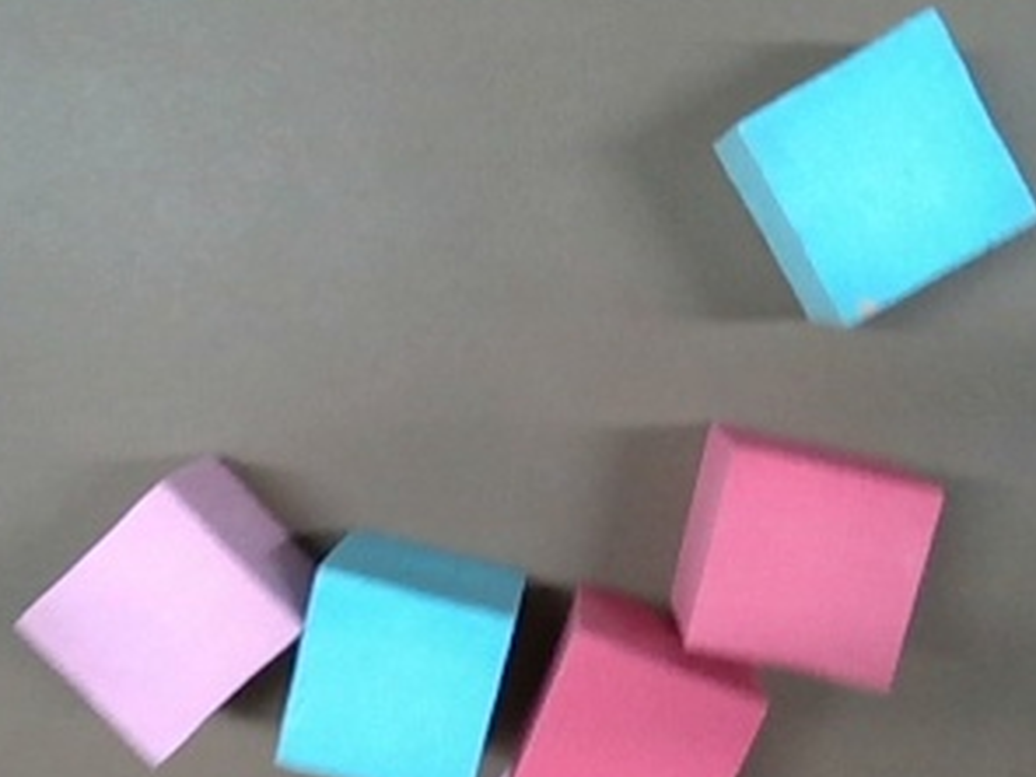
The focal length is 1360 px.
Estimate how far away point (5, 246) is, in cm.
42.9
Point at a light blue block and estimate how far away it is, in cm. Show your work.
Location: (880, 180)
Edges: (822, 73), (937, 277)
Span in pixels = √((937 - 822)² + (277 - 73)²) = 234 px
True span ≈ 6.2 cm
Distance from the camera = focal length · true span / span in pixels = 1360 · 6.2 / 234 = 36.0 cm
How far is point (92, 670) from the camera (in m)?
0.399
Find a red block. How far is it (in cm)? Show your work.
Location: (638, 740)
Edges: (543, 698), (741, 768)
Span in pixels = √((741 - 543)² + (768 - 698)²) = 210 px
True span ≈ 6.2 cm
Distance from the camera = focal length · true span / span in pixels = 1360 · 6.2 / 210 = 40.2 cm
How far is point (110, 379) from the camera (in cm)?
43.8
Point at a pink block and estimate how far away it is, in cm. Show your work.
Location: (180, 607)
Edges: (87, 700), (270, 516)
Span in pixels = √((270 - 87)² + (700 - 516)²) = 260 px
True span ≈ 7.9 cm
Distance from the camera = focal length · true span / span in pixels = 1360 · 7.9 / 260 = 41.3 cm
